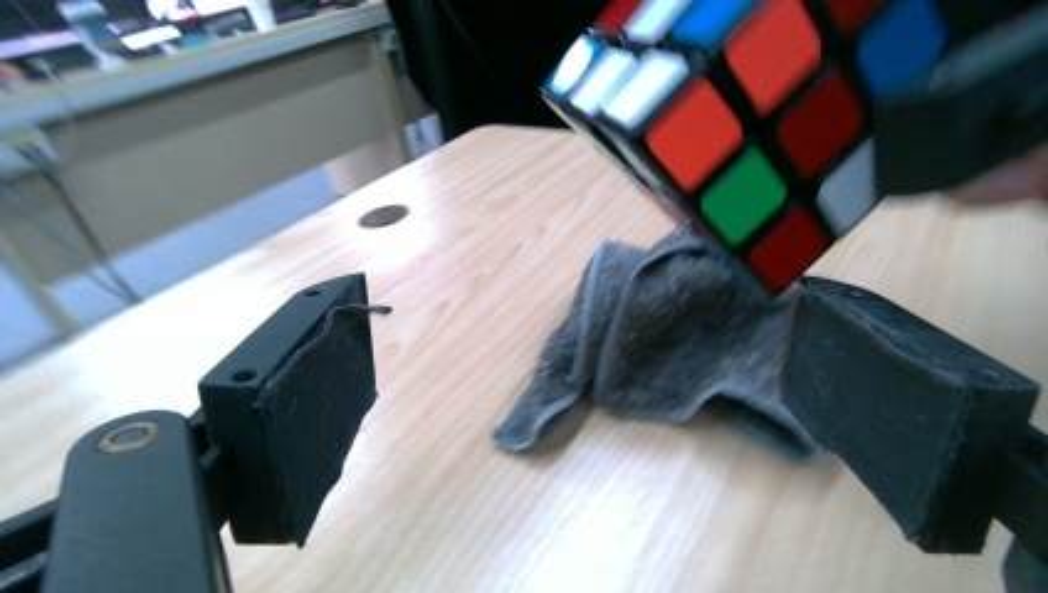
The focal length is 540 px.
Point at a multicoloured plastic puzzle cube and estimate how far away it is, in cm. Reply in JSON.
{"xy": [725, 92], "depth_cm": 9.3}
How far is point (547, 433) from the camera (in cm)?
26.5
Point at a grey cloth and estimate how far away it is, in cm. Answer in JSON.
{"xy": [668, 339], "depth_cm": 25.9}
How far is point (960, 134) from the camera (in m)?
0.096
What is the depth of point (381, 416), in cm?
29.3
